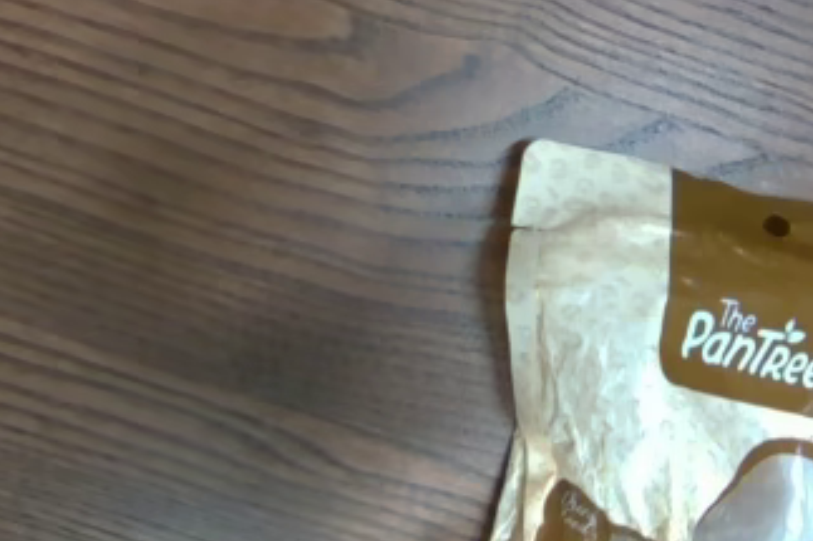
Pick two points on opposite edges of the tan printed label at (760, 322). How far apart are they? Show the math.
True size ≈ 6.1 cm
Opposite edges: (743, 401), (788, 202)
Apparent size = √((788 - 743)² + (401 - 202)²) = 204 px
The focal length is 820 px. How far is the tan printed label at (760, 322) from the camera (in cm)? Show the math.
Distance = focal length × true size / apparent size = 820 × 6.1 / 204 = 24.5 cm
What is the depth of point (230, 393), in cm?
26.1
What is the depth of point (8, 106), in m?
0.248
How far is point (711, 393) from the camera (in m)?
0.228
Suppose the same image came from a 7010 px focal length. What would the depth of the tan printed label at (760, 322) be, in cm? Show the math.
Distance = focal length × true size / apparent size = 7010 × 6.1 / 204 = 209.6 cm
